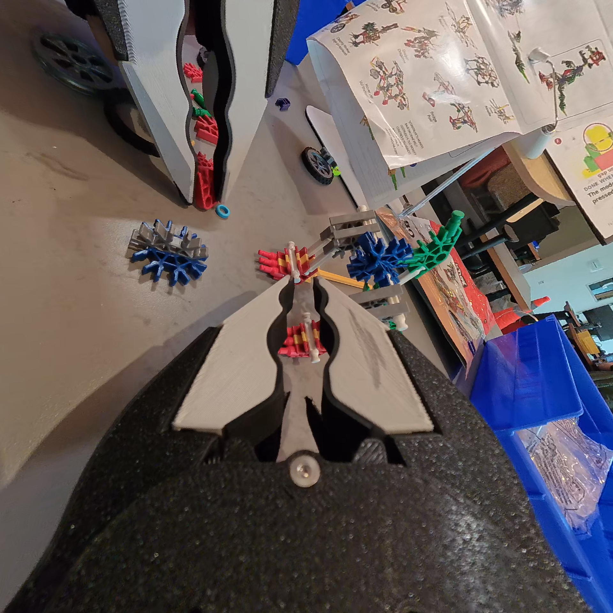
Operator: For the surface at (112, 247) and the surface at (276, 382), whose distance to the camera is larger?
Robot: the surface at (112, 247)
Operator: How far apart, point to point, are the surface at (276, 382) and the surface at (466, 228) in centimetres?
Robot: about 149.8 centimeters
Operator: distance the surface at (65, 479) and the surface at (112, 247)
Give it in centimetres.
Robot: about 9.7 centimeters
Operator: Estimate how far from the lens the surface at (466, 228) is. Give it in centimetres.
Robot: about 127.4 centimeters
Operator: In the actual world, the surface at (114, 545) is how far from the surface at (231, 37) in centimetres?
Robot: about 18.2 centimeters
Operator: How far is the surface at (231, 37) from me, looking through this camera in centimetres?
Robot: about 12.0 centimeters
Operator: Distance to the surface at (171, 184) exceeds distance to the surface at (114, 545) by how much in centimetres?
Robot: about 12.1 centimeters
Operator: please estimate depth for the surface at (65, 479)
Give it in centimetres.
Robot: about 8.8 centimeters
